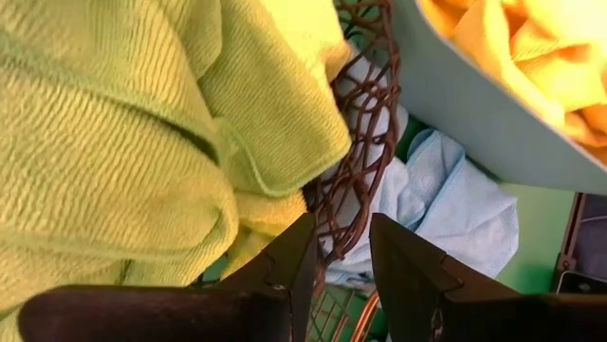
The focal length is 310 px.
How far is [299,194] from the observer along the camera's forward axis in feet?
0.60

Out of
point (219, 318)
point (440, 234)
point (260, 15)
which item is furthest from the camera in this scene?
point (440, 234)

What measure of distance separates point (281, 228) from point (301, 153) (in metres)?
0.04

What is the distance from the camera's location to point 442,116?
10.20 inches

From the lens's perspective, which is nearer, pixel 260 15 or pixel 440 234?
pixel 260 15

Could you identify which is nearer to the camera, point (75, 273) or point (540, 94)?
point (75, 273)

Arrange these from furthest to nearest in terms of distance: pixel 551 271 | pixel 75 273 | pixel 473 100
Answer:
pixel 551 271
pixel 473 100
pixel 75 273

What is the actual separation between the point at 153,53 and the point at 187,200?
0.186ft

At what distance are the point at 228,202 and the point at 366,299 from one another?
199mm

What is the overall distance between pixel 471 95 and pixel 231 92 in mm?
163

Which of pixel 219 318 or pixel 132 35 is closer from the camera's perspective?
pixel 219 318

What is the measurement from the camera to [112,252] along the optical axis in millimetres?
113

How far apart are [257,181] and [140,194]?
66 millimetres

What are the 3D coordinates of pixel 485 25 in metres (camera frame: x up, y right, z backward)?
(0.084, 0.102, -0.172)

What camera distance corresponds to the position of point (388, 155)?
0.570ft

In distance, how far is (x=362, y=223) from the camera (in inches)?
6.40

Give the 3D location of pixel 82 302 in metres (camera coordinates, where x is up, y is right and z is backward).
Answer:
(-0.015, -0.026, -0.036)

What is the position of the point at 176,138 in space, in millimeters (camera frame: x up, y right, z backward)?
(14, -49, -117)

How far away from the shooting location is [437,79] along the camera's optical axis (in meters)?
0.22

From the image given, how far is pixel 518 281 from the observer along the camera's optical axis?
335 millimetres

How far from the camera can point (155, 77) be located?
100 millimetres

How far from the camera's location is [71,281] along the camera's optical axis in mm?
115

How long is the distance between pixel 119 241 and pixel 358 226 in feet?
0.36
